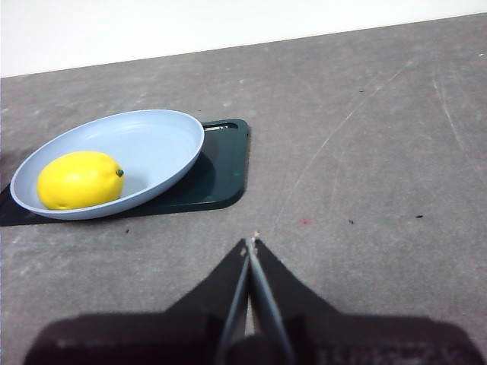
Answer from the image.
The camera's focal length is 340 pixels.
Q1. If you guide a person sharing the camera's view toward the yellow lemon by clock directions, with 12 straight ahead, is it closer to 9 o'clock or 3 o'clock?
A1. 9 o'clock

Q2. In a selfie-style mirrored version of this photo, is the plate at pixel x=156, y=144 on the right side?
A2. Yes

